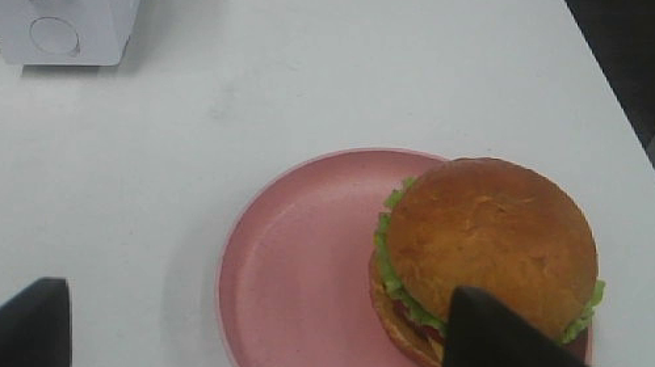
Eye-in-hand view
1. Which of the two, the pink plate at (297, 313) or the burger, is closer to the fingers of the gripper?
The burger
